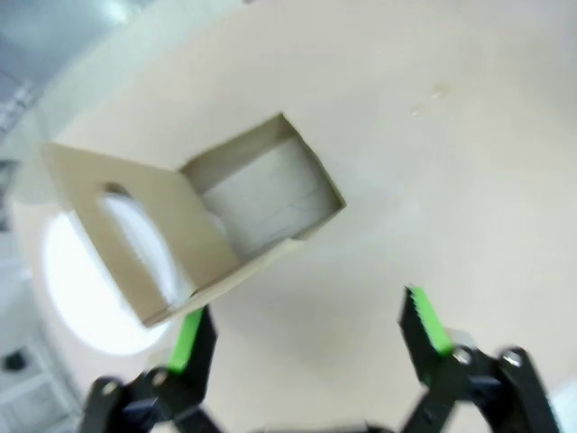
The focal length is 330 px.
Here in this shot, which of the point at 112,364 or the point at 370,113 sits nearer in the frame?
the point at 370,113

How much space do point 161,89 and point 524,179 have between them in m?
0.421

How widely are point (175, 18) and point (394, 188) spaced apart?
4.960 feet

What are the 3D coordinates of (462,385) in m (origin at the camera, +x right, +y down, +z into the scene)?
(0.050, 0.047, 0.076)

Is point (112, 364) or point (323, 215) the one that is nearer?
point (323, 215)

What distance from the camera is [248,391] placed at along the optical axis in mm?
328

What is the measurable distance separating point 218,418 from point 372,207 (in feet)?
0.972

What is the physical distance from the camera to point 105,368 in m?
0.352

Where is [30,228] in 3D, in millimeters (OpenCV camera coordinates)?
(-374, 11, 370)

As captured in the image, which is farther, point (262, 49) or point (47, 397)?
point (47, 397)

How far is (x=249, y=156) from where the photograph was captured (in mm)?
316

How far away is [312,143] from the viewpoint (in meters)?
0.319

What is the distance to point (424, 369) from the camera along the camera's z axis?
10.5 cm

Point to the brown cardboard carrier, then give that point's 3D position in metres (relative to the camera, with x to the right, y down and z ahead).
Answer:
[261, 212], at (-0.026, -0.009, 0.325)

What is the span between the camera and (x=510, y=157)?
291mm

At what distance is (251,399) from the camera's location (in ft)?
1.075

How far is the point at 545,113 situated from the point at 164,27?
1577mm

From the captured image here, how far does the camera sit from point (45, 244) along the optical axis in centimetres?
36.5
